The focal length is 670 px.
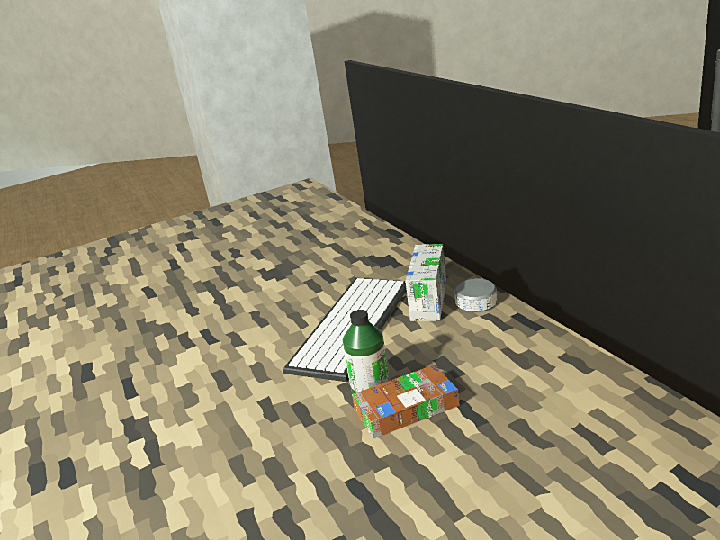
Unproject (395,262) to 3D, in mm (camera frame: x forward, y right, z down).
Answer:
(1605, 85, -18)

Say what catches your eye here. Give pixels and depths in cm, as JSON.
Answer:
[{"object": "keyboard", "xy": [331, 328], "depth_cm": 134.1}, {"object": "bottle", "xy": [364, 353], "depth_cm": 110.6}, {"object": "box", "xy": [405, 400], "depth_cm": 107.7}]

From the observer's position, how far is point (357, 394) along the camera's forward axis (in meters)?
1.109

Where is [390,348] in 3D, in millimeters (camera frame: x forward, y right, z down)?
(1279, 57, 150)

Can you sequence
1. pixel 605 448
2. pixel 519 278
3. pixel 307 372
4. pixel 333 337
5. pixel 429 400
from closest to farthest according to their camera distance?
pixel 605 448, pixel 429 400, pixel 307 372, pixel 333 337, pixel 519 278

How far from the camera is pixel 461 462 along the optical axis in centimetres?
98.8

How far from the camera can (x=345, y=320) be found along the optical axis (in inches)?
53.61

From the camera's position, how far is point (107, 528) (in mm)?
968

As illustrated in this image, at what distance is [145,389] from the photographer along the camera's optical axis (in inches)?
50.11

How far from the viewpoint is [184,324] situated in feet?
4.846

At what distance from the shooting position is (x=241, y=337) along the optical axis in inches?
54.92

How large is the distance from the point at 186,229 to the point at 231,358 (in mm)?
772

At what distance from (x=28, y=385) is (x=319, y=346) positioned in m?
0.593

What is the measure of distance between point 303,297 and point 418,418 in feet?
1.698

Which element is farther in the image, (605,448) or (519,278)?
(519,278)

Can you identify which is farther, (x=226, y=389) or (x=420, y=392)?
(x=226, y=389)

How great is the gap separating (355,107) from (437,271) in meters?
1.058

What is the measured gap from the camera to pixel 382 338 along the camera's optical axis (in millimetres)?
1121
